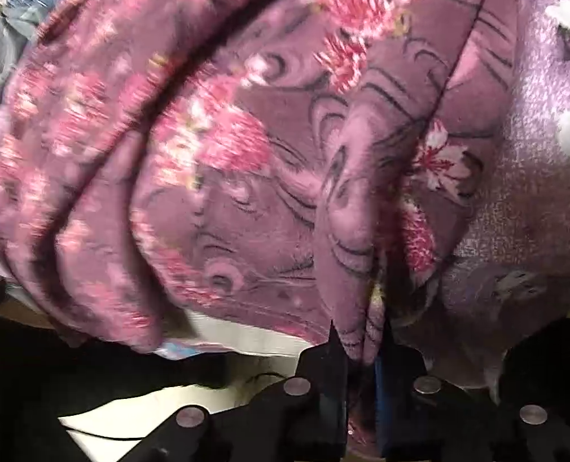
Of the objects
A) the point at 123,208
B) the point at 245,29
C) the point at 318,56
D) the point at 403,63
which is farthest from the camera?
the point at 123,208

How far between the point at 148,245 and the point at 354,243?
11.9cm

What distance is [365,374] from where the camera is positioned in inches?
3.63

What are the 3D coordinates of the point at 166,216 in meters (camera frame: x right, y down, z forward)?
(-0.055, -0.006, 0.155)

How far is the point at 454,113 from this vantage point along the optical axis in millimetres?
84

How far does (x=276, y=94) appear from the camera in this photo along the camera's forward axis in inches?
4.71

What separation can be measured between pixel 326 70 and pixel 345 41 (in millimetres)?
12

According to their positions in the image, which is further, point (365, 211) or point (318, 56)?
point (318, 56)

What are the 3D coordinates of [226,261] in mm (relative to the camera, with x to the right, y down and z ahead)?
(-26, 13, 152)

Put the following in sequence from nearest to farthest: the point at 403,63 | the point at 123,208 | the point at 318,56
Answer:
the point at 403,63 → the point at 318,56 → the point at 123,208

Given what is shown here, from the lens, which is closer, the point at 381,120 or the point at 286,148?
the point at 381,120

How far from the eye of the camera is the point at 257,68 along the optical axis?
122 mm

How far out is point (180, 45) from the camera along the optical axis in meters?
0.135

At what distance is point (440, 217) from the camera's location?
3.69 inches

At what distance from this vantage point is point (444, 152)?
8.7 centimetres

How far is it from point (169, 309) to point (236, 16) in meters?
0.157

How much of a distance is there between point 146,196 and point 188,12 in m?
0.087

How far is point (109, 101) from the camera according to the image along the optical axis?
0.522 feet

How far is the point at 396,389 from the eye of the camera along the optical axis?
77 millimetres

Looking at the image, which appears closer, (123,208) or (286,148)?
(286,148)

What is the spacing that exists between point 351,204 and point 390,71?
38 mm

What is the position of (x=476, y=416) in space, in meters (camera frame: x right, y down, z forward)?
(0.041, 0.043, 0.061)

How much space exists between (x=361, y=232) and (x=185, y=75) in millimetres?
114
